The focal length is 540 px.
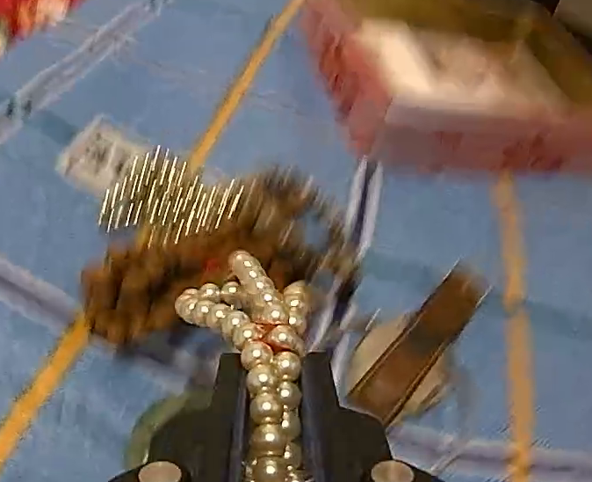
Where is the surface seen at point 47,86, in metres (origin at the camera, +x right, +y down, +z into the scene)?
(-0.115, -0.072, 0.227)

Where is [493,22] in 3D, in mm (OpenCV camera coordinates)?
(161, -175, 392)

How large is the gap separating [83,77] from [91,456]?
18.3 centimetres

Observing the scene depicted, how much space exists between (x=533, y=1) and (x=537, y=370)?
3104mm

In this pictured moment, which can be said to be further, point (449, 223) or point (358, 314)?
point (449, 223)

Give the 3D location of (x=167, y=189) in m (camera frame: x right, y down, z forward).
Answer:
(-0.052, -0.021, 0.213)

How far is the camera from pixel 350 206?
0.808 feet

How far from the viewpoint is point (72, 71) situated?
0.793ft

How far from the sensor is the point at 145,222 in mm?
197

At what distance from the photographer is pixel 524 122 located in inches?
10.67

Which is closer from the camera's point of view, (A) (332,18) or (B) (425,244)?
(B) (425,244)

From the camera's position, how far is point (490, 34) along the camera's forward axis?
0.400 m

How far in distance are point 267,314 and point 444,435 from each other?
86 mm

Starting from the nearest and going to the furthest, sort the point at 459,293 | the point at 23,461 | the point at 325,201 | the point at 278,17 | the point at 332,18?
1. the point at 23,461
2. the point at 459,293
3. the point at 325,201
4. the point at 332,18
5. the point at 278,17

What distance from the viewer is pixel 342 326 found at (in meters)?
0.197

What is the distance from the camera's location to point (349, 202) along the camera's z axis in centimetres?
24.9

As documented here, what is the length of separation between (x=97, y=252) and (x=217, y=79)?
13.9 cm

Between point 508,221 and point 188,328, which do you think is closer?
point 188,328

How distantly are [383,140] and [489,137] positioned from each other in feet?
0.206

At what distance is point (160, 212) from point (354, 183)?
10.0 centimetres

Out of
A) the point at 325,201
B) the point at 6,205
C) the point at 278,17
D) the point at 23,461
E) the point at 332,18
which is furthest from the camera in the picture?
the point at 278,17

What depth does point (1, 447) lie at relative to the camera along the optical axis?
0.409 ft

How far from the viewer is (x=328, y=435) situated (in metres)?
0.091
